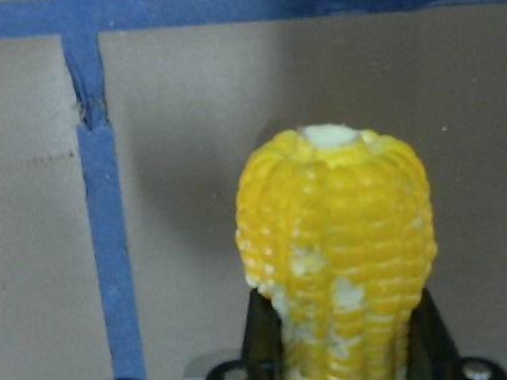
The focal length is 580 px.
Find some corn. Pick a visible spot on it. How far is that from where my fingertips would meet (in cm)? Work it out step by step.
Where the fingertips would meet: pixel (337, 325), depth: about 16.0 cm
Corn: pixel (335, 233), depth: about 13.7 cm
Ahead = object depth - fingertip depth = 13.7 - 16.0 = -2.3 cm
Right of the fingertips: about -0.2 cm
Down from the fingertips: about -3.0 cm
Distance = sqrt(ahead^2 + right^2 + down^2) = sqrt((-2.3)^2 + (-0.2)^2 + (-3.0)^2) = 3.8 cm
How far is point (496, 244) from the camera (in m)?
0.191
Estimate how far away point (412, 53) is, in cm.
17.3
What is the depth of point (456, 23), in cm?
17.1
